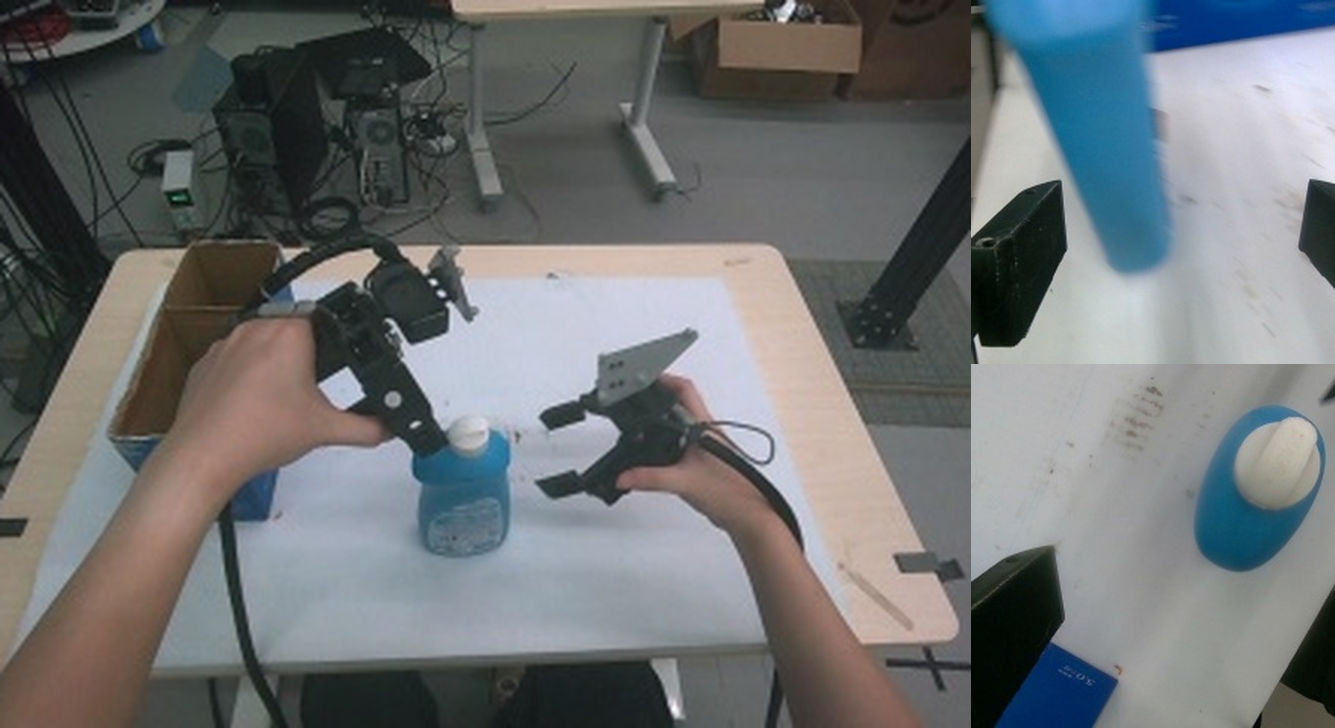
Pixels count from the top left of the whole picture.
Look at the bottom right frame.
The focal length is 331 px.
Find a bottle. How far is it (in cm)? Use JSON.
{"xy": [1255, 493], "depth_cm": 13.0}
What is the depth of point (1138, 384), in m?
0.31
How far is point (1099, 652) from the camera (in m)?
0.33
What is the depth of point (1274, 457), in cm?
12.1
